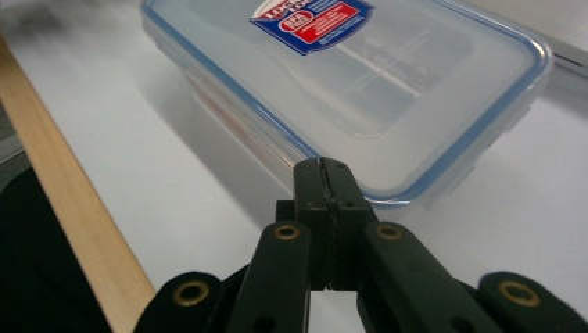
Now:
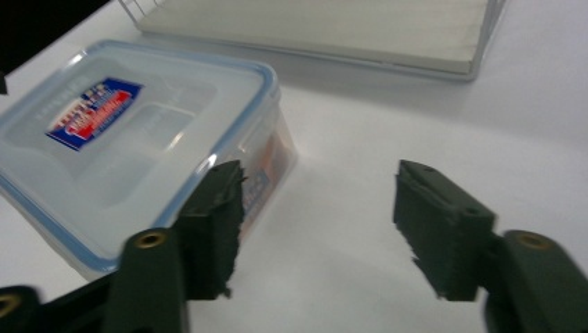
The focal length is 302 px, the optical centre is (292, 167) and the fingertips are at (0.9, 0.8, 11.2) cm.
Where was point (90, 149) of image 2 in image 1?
[319, 57]
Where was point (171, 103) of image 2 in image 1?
[418, 39]
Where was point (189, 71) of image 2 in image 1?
[433, 10]
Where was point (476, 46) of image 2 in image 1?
out of view
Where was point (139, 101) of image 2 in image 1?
[372, 24]
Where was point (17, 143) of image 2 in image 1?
[208, 20]
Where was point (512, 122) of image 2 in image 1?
out of view
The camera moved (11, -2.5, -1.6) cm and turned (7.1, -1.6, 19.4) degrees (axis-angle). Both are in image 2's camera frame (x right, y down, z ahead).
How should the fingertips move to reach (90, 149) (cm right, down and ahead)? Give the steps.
In image 1: (319, 57)
Lens distortion: small
Corrected for the turn = (319, 57) rotated by (-7.1, 1.6, -19.4) degrees = (296, 93)
Parallax in x = 296 - 90 = 206 px
Pixels from centre = 296 - 292 = 4 px
Depth = (focal length * move right - pixels from centre * move ahead) / parallax = (302 * 11 - 4 * (-1.6)) / 206 = (3322 - (-6.4)) / 206 = 3328.4 / 206 = 16.2 cm
Right of the camera = (x - centre x) * depth / focal length = (90 - 292) * 16.2 / 302 = -10.8 cm
Down from the camera = (y - centre y) * depth / focal length = (149 - 167) * 16.2 / 302 = -1.0 cm
From the fingertips = (right, down, depth) - fingertips = (-10.8, -1.0, 16.2) - (0.9, 0.8, 11.2) = (-11.7, -1.8, 5.0) cm
If I closed now, would that point be between the fingertips? no
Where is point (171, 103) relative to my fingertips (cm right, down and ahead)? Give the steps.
In image 1: (418, 39)
Lens distortion: small
Corrected for the turn = (418, 39) rotated by (-7.1, 1.6, -19.4) degrees = (379, 46)
Parallax in x = 379 - 171 = 208 px
Pixels from centre = 379 - 292 = 87 px
Depth = (focal length * move right - pixels from centre * move ahead) / parallax = (302 * 11 - 87 * (-1.6)) / 208 = (3322 - (-139.2)) / 208 = 3461.2 / 208 = 16.6 cm
Right of the camera = (x - centre x) * depth / focal length = (171 - 292) * 16.6 / 302 = -6.7 cm
Down from the camera = (y - centre y) * depth / focal length = (103 - 167) * 16.6 / 302 = -3.5 cm
From the fingertips = (right, down, depth) - fingertips = (-6.7, -3.5, 16.6) - (0.9, 0.8, 11.2) = (-7.6, -4.3, 5.4) cm
If I closed now, would that point be between the fingertips? no
